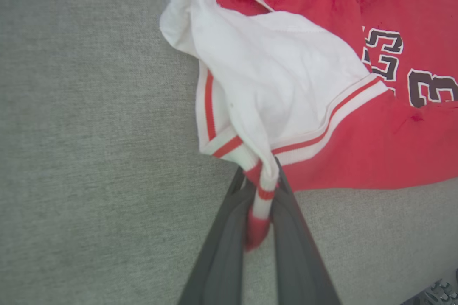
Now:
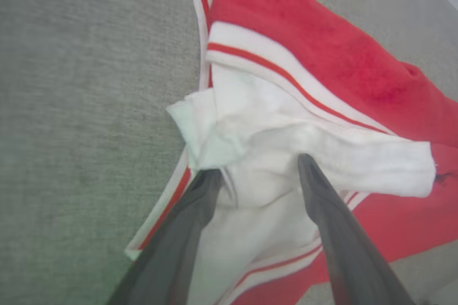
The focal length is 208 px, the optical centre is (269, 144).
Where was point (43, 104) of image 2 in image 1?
[97, 254]
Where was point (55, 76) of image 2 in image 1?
[97, 232]
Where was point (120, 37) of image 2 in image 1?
[129, 184]
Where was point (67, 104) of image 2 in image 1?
[112, 249]
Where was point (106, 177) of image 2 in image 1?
[152, 286]
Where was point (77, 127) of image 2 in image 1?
[124, 261]
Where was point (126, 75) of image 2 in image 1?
[142, 213]
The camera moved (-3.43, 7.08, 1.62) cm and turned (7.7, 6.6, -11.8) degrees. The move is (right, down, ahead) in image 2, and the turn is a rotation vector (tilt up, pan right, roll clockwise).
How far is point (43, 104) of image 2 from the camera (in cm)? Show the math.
Same point in image 1: (97, 254)
Lens distortion: too large to triangulate
Depth ≈ 7.8 cm
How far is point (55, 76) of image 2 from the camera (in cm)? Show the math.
Same point in image 1: (97, 232)
Lens distortion: too large to triangulate
Depth ≈ 8.1 cm
